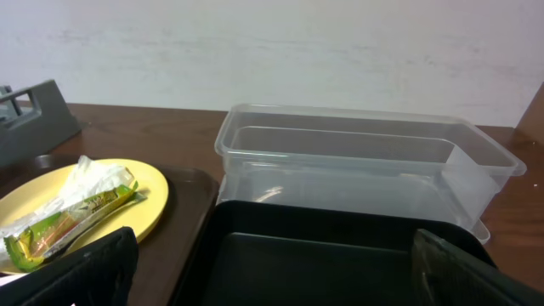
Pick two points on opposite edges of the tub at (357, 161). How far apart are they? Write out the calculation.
True size ≈ 30.2 cm
Edges: (216, 139), (503, 185)
Size in the image = sqrt((503 - 216)^2 + (185 - 139)^2) = 291 px
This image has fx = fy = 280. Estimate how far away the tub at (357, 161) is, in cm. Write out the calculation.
Distance from the camera = focal length * true size / size in the image = 280 * 30.2 / 291 = 29.1 cm
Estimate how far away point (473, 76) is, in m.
0.558
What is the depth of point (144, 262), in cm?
27.6
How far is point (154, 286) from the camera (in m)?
0.254
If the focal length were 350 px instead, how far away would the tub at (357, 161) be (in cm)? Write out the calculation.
Distance from the camera = focal length * true size / size in the image = 350 * 30.2 / 291 = 36.3 cm
